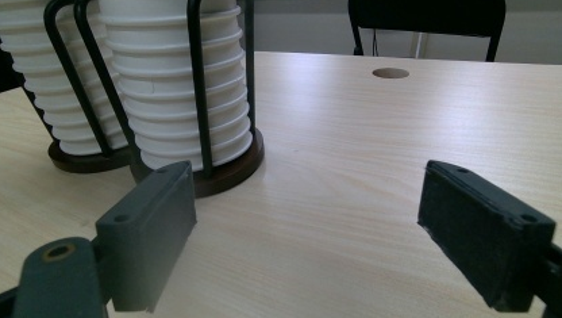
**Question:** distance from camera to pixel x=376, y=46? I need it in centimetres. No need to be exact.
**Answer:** 138 centimetres from the camera.

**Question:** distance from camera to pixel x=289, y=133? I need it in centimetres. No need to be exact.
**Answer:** 28 centimetres from the camera.

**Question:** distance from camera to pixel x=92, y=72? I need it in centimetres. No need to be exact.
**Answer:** 22 centimetres from the camera.

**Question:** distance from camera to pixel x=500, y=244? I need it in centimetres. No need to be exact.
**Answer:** 7 centimetres from the camera.

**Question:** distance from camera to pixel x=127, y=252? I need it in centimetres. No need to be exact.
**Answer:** 6 centimetres from the camera.

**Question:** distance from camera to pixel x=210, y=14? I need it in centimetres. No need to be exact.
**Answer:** 17 centimetres from the camera.

